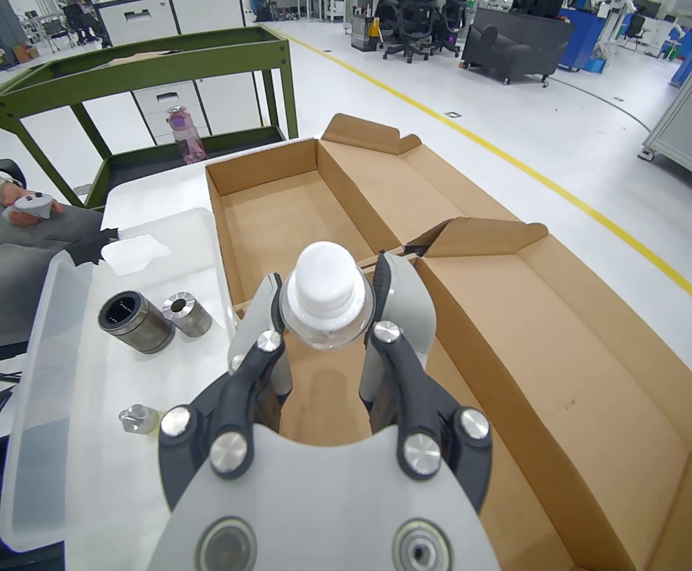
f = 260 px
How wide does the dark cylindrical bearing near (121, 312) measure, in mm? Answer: 53
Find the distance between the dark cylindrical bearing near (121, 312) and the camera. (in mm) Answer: 299
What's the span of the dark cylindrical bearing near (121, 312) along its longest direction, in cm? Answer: 8.3
